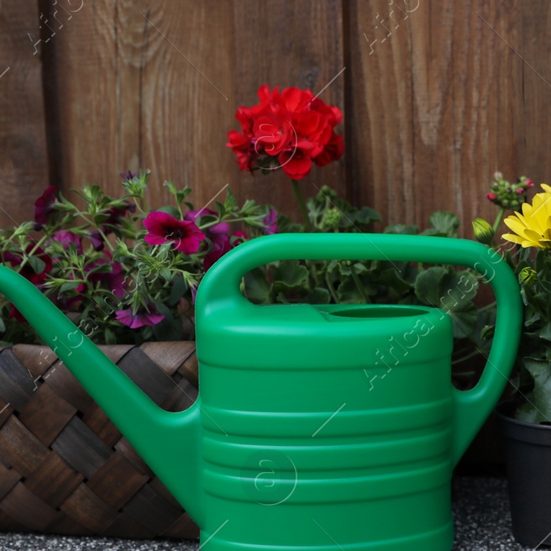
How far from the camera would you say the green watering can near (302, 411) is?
Close to 80.8 cm.
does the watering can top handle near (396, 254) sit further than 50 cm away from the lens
Yes
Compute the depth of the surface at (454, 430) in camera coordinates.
87.5 cm, roughly.
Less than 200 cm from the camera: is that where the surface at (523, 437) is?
Yes
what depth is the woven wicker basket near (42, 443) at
About 88.9 cm.
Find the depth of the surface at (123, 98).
It's 106.2 cm away.
